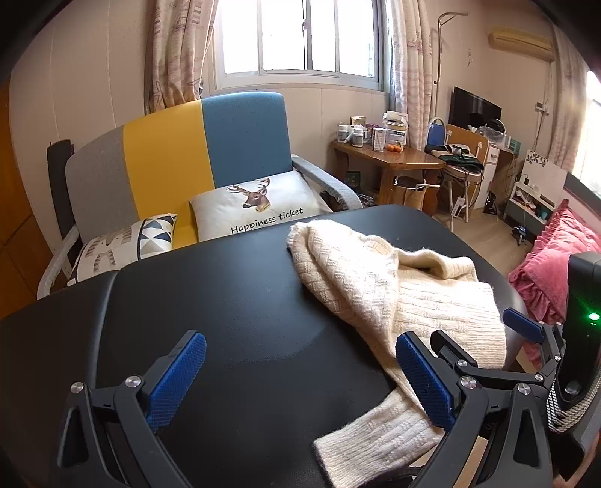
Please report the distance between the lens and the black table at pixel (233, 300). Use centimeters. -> Approximately 36.9 centimeters.
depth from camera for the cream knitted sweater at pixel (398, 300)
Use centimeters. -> Approximately 28.8 centimeters.
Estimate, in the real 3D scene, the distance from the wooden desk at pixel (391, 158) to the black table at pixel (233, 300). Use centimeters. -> Approximately 102.5 centimeters.
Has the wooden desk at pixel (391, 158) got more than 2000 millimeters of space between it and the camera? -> No.
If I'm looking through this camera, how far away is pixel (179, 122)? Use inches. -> Approximately 28.2 inches.
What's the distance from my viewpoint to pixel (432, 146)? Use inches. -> Approximately 53.5 inches.
